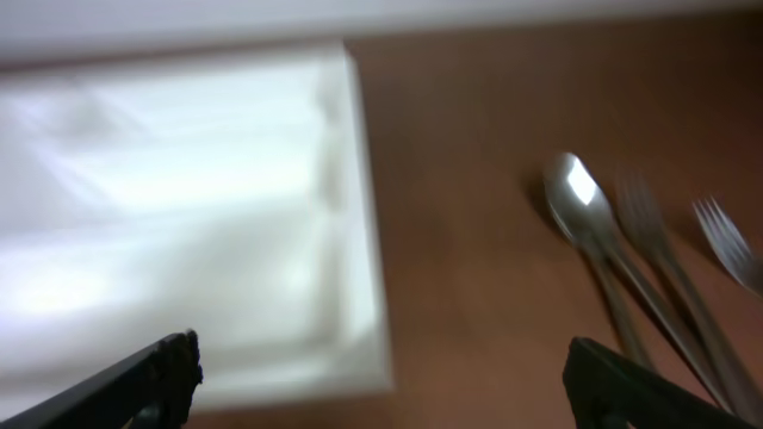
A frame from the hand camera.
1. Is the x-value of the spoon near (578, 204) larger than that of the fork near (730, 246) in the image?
no
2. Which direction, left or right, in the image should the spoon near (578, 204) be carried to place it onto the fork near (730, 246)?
right
